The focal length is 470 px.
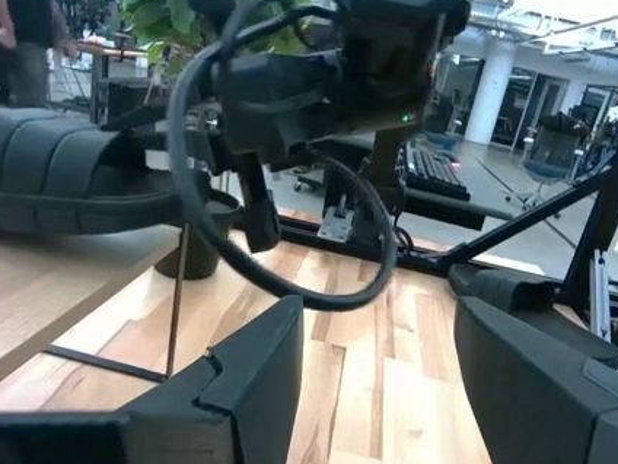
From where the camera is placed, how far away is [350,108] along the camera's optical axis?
274 millimetres

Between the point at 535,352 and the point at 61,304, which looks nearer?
the point at 535,352

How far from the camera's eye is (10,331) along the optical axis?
0.747 feet

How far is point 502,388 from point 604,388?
0.021 meters

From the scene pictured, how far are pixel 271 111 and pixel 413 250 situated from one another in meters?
0.594

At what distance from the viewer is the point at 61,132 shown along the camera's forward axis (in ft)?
1.062

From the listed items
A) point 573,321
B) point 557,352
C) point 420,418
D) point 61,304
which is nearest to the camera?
point 557,352

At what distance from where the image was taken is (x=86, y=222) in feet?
0.957

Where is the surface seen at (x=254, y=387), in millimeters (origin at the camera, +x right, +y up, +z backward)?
(-8, -22, -67)

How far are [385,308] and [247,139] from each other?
411 mm

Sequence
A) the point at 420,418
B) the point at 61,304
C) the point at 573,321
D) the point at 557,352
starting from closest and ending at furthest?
the point at 557,352
the point at 61,304
the point at 420,418
the point at 573,321

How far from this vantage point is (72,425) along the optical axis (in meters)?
0.036

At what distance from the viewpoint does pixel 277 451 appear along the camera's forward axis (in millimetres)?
82

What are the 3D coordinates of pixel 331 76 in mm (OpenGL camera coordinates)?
(13, 88, -268)

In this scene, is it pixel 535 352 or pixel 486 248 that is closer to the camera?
pixel 535 352

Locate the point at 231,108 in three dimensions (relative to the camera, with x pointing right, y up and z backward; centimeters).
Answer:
(-4.0, 6.4, -24.7)

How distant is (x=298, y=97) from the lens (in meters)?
0.252

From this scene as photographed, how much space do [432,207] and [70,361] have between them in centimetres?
78.8

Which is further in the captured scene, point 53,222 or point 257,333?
point 53,222

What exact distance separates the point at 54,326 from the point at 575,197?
712 millimetres

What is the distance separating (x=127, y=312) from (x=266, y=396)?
49.2 centimetres

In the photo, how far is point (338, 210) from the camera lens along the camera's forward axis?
2.640 feet

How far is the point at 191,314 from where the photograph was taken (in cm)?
54.3
